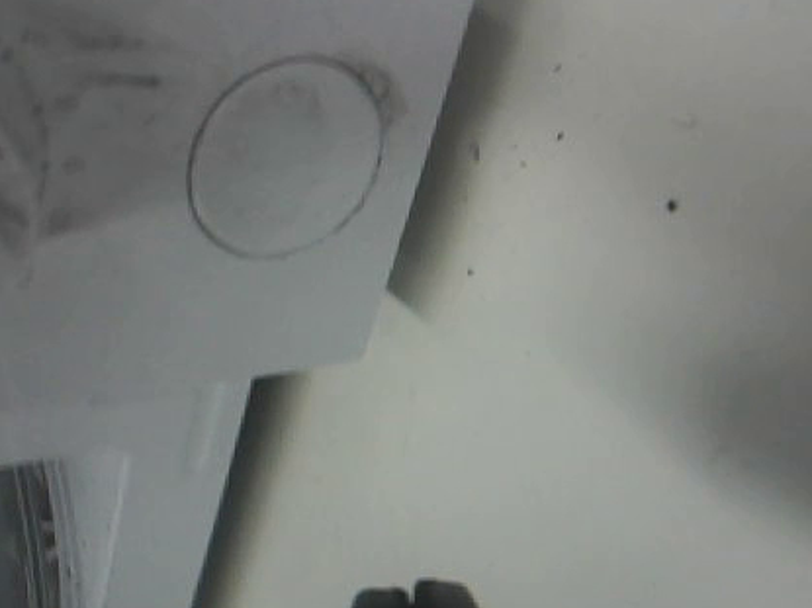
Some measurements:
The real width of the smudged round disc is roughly 3.4 centimeters.
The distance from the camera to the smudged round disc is 15.8 centimeters.
